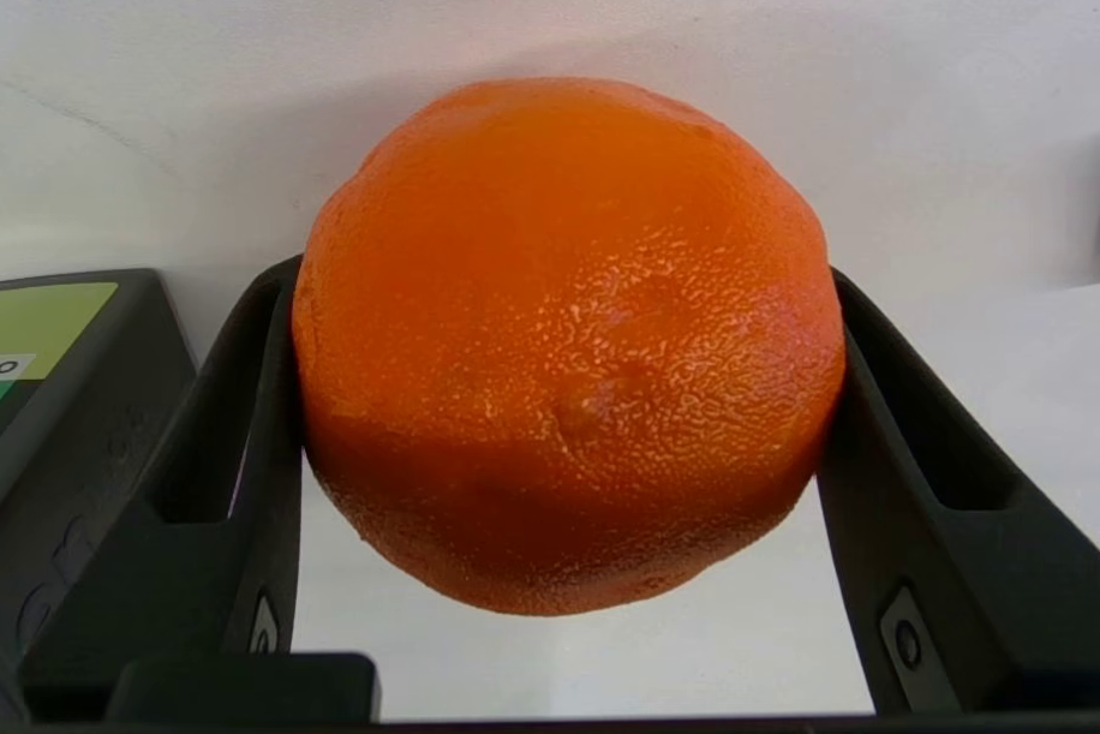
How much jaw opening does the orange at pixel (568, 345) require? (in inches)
2.5 in
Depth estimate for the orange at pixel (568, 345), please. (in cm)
8.0 cm
